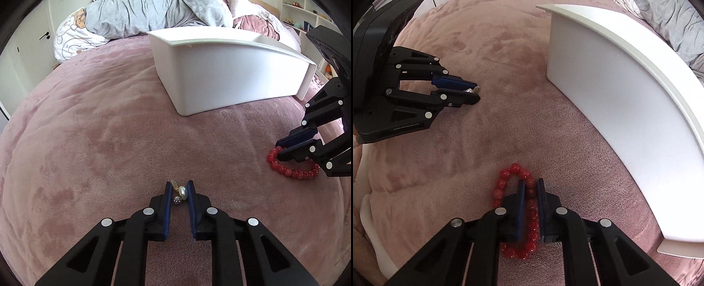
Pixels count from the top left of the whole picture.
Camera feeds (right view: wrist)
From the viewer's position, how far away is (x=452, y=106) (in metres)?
0.136

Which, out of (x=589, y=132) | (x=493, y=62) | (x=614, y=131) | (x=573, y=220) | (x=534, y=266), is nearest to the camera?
(x=573, y=220)

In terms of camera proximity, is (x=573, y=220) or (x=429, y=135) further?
(x=429, y=135)

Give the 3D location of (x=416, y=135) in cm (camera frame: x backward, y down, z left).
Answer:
(-14.1, -1.1, 14.3)

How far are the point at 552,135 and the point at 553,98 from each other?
45 millimetres

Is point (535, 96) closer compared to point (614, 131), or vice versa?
point (614, 131)

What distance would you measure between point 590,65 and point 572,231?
11.3 cm

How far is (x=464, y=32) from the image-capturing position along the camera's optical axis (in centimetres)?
20.2

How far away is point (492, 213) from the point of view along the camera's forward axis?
0.239 ft

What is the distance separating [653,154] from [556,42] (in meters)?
0.128

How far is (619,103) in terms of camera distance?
9.0 cm

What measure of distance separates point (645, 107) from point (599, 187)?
80 millimetres

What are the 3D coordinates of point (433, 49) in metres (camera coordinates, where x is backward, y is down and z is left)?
(-0.191, -0.188, 0.191)

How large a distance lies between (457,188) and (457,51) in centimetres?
21.8

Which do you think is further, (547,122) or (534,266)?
(547,122)

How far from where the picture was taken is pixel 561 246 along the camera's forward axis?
0.305 feet

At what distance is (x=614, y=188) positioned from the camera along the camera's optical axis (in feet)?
0.372

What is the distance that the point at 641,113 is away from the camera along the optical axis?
74 mm

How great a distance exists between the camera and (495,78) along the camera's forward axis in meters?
0.161

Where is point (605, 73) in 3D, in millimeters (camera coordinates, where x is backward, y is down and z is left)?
(-85, -51, -56)

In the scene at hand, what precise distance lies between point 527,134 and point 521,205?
7.4 centimetres

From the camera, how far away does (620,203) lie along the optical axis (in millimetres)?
107

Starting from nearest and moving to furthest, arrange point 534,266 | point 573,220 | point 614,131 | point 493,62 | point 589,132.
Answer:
point 573,220 → point 534,266 → point 614,131 → point 589,132 → point 493,62
